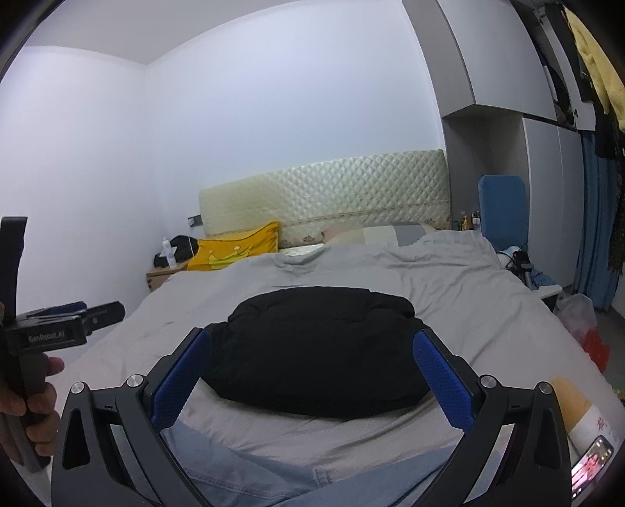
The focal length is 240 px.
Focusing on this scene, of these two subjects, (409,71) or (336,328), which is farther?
(409,71)

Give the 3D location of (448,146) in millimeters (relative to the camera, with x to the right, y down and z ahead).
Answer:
(869, -721, 1212)

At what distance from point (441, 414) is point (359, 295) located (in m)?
0.32

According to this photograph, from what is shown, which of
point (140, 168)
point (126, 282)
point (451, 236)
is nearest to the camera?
point (451, 236)

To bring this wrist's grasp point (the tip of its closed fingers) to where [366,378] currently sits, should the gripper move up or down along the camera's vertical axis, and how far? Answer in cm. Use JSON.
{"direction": "down", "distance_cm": 15.9}

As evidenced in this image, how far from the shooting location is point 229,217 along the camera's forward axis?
1.57 m

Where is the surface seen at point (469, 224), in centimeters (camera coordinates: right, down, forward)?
(100.0, -22.1, 126.6)

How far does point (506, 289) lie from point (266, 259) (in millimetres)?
991

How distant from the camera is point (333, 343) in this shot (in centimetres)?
40.4

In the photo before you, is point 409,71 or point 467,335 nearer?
point 467,335

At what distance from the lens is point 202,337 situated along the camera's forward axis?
103 mm

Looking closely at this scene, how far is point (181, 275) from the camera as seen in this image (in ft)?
4.04

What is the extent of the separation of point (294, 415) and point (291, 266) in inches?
27.96

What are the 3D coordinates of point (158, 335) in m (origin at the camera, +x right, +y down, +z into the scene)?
(-0.568, 0.283, 0.725)

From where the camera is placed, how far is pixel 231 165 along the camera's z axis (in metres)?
1.53

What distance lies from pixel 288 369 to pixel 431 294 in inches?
21.79

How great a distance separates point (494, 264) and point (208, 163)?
1845 millimetres

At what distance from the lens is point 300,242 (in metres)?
1.54

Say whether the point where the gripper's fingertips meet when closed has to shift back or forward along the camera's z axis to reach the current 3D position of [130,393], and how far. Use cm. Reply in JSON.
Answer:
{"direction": "back", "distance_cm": 7.4}

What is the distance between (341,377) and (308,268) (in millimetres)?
710

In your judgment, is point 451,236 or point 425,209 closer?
point 451,236

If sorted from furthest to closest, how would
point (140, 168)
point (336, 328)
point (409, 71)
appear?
point (140, 168) > point (409, 71) > point (336, 328)

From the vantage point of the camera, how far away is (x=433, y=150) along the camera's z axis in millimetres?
1289

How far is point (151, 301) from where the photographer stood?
1003 mm

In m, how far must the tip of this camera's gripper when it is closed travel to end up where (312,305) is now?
0.39

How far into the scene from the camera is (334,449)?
1.002 ft

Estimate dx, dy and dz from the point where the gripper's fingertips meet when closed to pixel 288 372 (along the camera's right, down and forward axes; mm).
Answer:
(-40, 158, 252)
